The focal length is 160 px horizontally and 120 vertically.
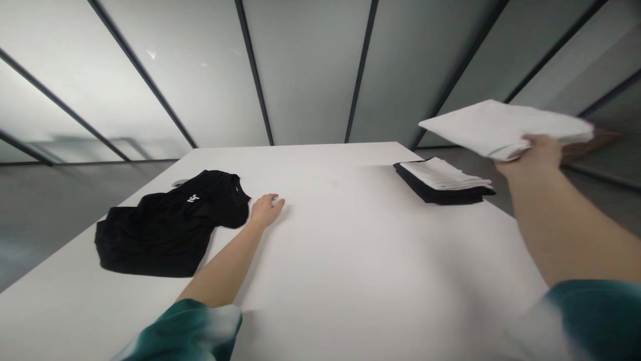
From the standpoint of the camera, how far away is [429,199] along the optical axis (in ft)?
1.768

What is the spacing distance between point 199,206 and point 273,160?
40.2cm

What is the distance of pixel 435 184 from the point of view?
529 mm

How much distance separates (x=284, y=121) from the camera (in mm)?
1813

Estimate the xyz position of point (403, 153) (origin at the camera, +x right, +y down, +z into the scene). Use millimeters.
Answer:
(421, -181, 854)

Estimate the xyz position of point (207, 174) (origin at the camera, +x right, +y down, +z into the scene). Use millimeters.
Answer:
(-481, -34, 625)

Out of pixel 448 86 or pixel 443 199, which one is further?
pixel 448 86

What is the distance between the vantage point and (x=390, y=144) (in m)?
0.977

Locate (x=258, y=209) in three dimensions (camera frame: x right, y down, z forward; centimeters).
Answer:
(-17.0, 10.6, 41.6)

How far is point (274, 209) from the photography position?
433 millimetres

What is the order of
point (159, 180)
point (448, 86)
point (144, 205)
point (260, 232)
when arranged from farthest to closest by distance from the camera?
point (448, 86) → point (159, 180) → point (144, 205) → point (260, 232)

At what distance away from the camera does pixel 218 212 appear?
45.2 cm

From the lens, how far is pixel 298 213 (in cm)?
46.4

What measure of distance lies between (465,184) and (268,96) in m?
1.901

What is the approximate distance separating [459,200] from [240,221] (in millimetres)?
683

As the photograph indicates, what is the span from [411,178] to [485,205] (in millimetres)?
233

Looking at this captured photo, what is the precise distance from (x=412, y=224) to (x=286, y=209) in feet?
1.168

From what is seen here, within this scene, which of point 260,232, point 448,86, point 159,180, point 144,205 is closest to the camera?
point 260,232

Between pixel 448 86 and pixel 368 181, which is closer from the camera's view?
pixel 368 181

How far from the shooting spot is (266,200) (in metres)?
0.438

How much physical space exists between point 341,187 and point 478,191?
41.3cm

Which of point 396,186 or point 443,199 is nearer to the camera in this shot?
point 443,199

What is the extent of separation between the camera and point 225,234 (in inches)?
15.88
